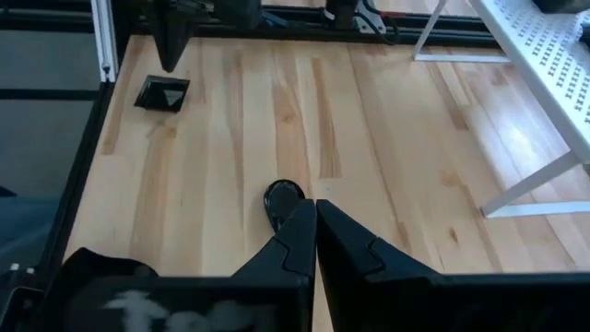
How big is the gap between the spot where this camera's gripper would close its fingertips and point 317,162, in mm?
298

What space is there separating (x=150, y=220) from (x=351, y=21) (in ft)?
1.49

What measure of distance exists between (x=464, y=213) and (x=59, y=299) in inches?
18.02

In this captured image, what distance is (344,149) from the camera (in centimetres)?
42.2

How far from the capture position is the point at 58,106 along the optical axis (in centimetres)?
136.7

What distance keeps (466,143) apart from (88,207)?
518mm

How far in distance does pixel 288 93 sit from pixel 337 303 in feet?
1.36

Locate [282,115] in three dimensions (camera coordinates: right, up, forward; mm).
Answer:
(-16, 70, 442)

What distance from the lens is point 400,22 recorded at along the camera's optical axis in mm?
569

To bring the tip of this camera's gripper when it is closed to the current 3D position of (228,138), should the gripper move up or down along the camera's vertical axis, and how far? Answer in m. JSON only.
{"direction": "up", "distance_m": 0.053}

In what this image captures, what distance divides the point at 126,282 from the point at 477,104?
581 millimetres

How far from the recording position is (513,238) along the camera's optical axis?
379 mm

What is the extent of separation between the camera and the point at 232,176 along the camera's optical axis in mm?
381

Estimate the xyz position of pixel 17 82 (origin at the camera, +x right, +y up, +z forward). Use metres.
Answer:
(-1.298, 0.380, 1.393)

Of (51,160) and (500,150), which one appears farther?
(51,160)

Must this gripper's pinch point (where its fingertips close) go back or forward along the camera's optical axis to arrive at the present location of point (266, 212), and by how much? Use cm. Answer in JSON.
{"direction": "forward", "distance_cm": 24.3}

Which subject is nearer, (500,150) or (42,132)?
(500,150)

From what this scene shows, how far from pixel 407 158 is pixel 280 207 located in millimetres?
199

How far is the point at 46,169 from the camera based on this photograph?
119.9 cm

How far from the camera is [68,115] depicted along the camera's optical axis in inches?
52.98

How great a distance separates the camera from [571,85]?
306mm

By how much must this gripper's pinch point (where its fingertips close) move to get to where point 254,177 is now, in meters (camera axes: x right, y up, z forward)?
(-0.060, 0.001, 0.275)

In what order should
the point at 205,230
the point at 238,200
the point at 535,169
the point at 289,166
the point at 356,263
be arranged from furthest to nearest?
the point at 535,169
the point at 289,166
the point at 238,200
the point at 205,230
the point at 356,263

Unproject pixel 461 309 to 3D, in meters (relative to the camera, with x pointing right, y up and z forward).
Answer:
(0.019, -0.017, 0.034)

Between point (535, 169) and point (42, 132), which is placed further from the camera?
point (42, 132)

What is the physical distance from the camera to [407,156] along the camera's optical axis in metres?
0.43

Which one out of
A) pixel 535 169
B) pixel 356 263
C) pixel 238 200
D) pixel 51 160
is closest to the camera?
pixel 356 263
